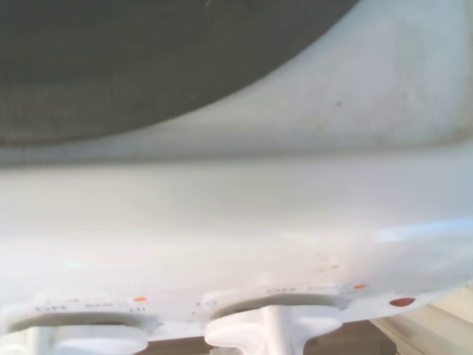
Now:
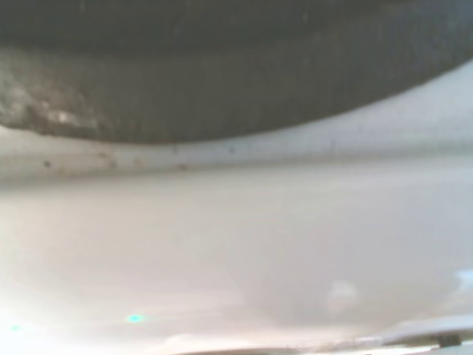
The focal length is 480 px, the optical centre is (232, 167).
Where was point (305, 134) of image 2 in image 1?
[117, 143]
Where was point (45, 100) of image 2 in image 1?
out of view
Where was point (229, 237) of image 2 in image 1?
[50, 210]
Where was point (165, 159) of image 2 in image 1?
[14, 157]
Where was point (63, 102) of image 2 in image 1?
out of view
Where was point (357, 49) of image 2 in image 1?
[144, 87]
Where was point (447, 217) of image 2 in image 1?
[202, 200]
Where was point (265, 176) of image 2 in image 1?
[78, 169]
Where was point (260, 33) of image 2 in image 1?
[81, 73]
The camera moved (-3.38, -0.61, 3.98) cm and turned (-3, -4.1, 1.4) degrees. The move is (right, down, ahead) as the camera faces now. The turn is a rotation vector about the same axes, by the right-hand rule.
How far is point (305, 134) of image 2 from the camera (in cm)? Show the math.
Same point in image 1: (117, 143)
Lens distortion: small
With the camera's turn undone = (117, 143) rotated by (3, 4.1, -1.4) degrees = (152, 121)
Disparity in x = 152 - 305 = -153 px
Pixels from centre = 152 - 232 = -80 px
Depth = (focal length × move right - pixels from centre × move ahead) / disparity = (480 × (-3.38) - (-80) × 3.98) / (-153) = (-1622.4 - (-318.4)) / (-153) = -1304 / (-153) = 8.5 cm
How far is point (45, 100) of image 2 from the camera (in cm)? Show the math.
Same point in image 1: out of view, so can't triangulate
Estimated depth ≈ 7.9 cm
